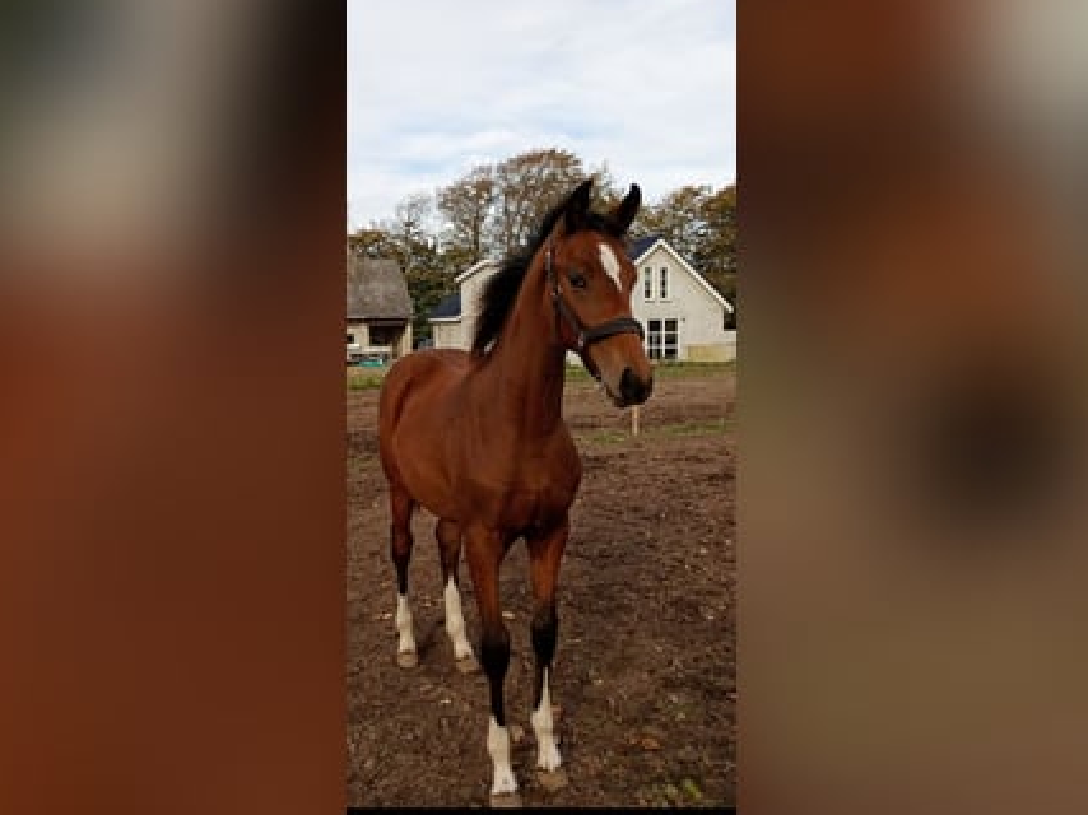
### Give me a length estimate for the bay horse.
(a) 3.7 ft
(b) 1.5 ft
(c) 2.4 ft
(d) 5.7 ft
d

